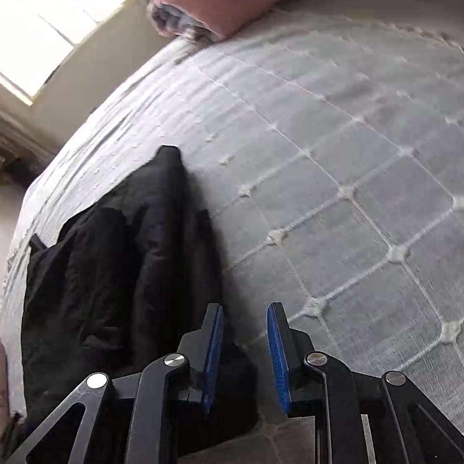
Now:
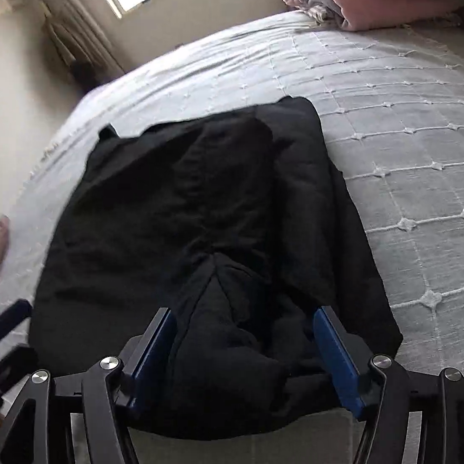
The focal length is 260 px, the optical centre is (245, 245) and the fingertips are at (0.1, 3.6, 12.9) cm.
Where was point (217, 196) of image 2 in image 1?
[87, 290]
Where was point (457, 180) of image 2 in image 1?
[330, 158]
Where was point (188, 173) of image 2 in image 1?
[71, 277]
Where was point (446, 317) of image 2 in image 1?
[337, 320]
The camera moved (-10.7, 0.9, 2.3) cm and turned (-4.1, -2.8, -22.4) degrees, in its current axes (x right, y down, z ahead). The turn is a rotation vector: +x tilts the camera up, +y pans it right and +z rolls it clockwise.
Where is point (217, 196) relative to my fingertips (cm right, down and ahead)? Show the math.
Match in image 1: (87, 290)
Lens distortion: too large to triangulate
Depth by eye ≈ 18.6 cm
Right of the camera = (x - centre x) × depth / focal length = (217 - 245) × 18.6 / 260 = -2.0 cm
Down from the camera = (y - centre y) × depth / focal length = (196 - 245) × 18.6 / 260 = -3.5 cm
Offset = (right, down, depth) - fingertips = (-2.0, -3.5, 18.6) - (0.1, 3.6, 12.9) = (-2.1, -7.1, 5.7) cm
If I closed now, would that point be between the fingertips? no
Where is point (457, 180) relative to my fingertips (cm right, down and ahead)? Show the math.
Match in image 1: (330, 158)
Lens distortion: too large to triangulate
Depth by eye ≈ 21.0 cm
Right of the camera ≈ 23.5 cm
Down from the camera ≈ -7.2 cm
Offset = (right, down, depth) - fingertips = (23.5, -7.2, 21.0) - (0.1, 3.6, 12.9) = (23.4, -10.8, 8.1) cm
If I closed now, would that point be between the fingertips? no
